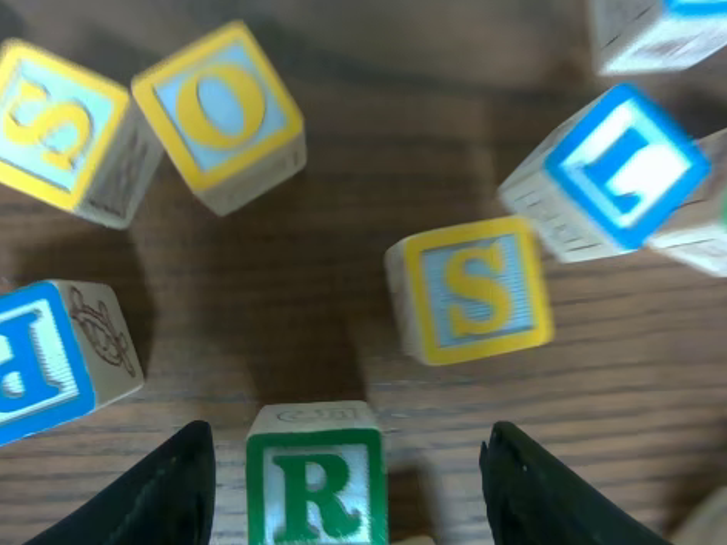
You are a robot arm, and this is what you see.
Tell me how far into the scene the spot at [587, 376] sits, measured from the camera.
5.7 in
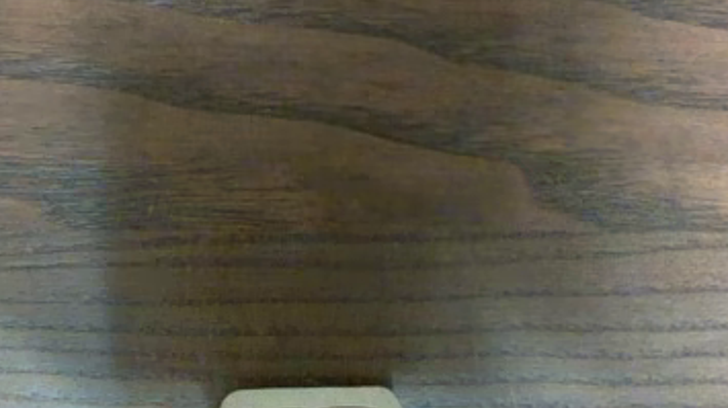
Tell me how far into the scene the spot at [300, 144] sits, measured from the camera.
4.3 in
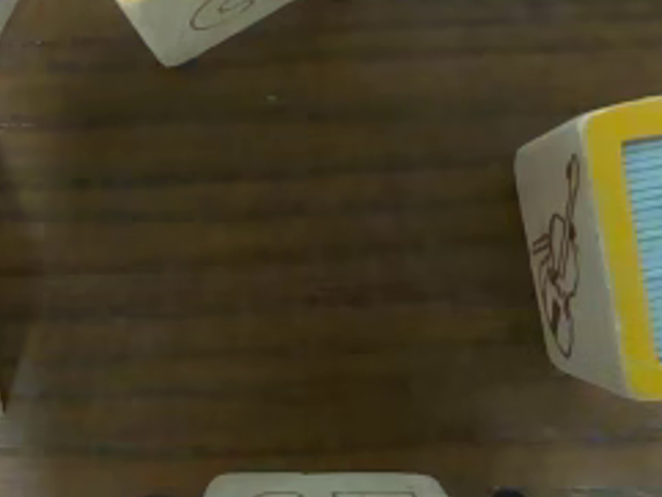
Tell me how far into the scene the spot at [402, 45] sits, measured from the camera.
4.7 in
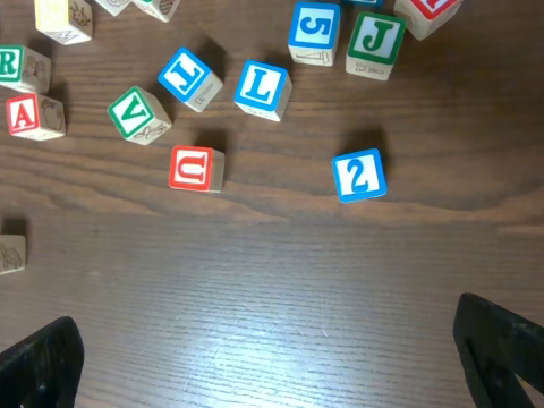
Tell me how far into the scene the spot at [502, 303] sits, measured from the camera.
9.8 in
